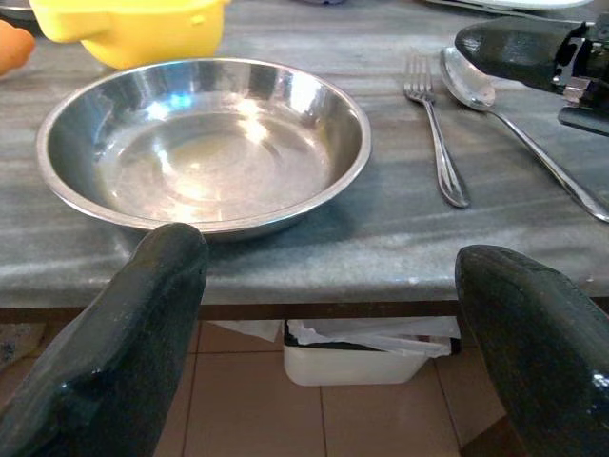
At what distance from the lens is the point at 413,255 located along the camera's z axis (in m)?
0.184

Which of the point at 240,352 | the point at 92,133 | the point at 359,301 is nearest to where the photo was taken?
the point at 359,301

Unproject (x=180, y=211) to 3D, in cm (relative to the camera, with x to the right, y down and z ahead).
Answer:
(-6.4, -1.0, 19.1)

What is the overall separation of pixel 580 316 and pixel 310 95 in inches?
8.00

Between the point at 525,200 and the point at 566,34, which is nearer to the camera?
the point at 566,34

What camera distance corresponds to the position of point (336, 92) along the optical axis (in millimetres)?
226

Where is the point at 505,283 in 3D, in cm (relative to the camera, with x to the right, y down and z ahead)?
(4.0, 1.0, 7.8)

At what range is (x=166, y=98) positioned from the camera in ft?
0.777

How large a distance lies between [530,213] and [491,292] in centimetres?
15.6

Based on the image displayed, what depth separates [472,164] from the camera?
9.50 inches

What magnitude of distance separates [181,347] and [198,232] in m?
0.027

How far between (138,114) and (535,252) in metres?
0.231

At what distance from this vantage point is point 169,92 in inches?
9.37

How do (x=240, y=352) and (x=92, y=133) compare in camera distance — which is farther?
(x=240, y=352)

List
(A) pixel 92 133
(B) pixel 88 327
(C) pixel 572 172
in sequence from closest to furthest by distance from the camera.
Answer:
(B) pixel 88 327 < (A) pixel 92 133 < (C) pixel 572 172

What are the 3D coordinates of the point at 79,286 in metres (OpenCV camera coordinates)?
(-0.095, 0.023, 0.159)

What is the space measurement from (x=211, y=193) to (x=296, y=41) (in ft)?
0.716

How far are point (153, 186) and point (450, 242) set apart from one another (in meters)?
0.156

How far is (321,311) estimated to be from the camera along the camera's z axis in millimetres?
180

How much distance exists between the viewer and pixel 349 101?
22.0cm

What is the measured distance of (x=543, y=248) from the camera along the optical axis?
0.195 meters

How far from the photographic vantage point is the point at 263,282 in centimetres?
16.8
